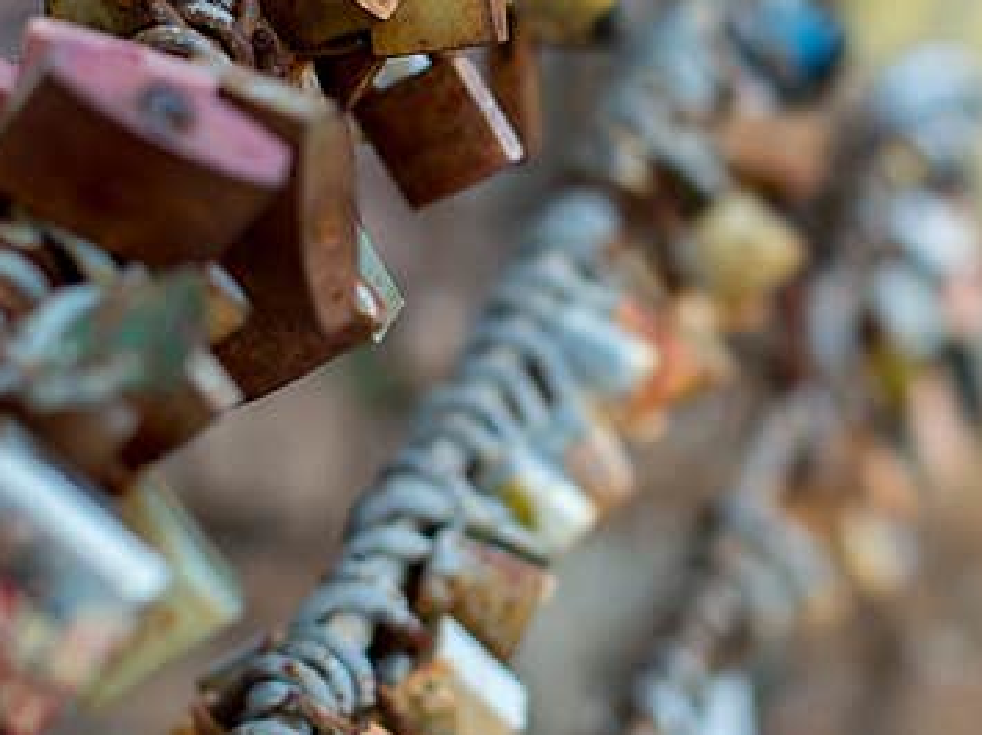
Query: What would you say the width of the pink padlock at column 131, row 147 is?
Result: Approximately 1.8 inches
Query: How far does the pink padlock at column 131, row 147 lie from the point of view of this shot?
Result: Approximately 23.5 inches
